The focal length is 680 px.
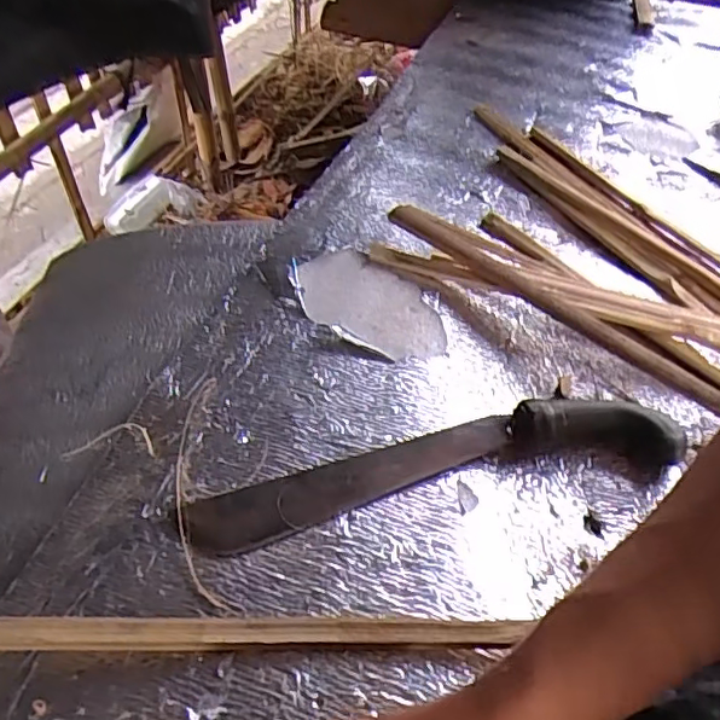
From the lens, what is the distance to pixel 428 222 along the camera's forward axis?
69.7 centimetres

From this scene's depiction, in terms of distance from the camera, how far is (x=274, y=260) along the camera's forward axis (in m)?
0.654

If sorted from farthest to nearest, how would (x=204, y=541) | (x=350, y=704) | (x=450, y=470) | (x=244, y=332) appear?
(x=244, y=332), (x=450, y=470), (x=204, y=541), (x=350, y=704)

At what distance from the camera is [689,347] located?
0.636 meters

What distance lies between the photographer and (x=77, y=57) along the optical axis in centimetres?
97.0

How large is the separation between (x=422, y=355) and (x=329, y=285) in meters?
0.115

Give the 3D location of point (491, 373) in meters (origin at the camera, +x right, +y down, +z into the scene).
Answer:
(0.116, 0.012, 0.597)

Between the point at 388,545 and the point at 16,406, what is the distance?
0.333 m

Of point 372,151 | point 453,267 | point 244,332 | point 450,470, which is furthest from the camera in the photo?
point 372,151

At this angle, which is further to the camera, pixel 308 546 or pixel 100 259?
pixel 100 259

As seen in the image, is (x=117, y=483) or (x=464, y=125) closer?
(x=117, y=483)

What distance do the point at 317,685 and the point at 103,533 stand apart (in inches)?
6.87

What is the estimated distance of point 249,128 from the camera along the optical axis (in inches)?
70.52

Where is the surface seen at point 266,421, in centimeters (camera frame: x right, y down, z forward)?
(-7.2, 4.7, 52.1)

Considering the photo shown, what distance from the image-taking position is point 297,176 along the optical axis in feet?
5.438

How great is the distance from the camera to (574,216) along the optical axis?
77.6cm

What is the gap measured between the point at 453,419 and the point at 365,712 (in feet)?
0.763

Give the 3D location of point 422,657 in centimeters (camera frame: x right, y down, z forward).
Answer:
(3.7, 17.9, 40.7)

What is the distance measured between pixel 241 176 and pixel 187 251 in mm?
1082

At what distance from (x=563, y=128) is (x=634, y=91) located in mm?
171

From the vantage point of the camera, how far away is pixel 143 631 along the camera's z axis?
395mm

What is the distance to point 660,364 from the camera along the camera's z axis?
0.599 m
